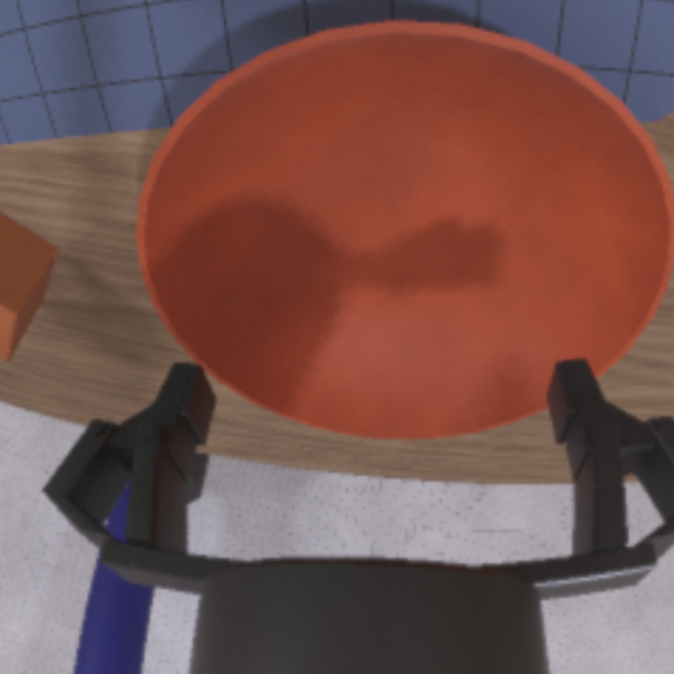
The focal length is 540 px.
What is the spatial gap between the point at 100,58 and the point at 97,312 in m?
0.152

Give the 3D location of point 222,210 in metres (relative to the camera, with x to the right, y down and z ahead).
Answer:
(-0.045, -0.047, 0.200)

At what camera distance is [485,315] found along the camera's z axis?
24.1 cm

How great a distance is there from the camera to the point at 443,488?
0.541 m

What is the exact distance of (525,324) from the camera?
233 millimetres

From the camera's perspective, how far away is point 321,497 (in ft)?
1.720

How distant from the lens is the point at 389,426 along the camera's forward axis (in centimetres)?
25.5

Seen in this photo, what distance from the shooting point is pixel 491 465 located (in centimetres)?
38.0

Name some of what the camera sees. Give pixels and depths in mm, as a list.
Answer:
- bowl (406, 227): 216 mm

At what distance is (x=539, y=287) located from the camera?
22.2 cm

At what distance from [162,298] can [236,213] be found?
44 millimetres

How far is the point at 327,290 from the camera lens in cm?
24.5

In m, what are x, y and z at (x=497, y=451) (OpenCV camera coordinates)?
(0.110, 0.083, 0.363)
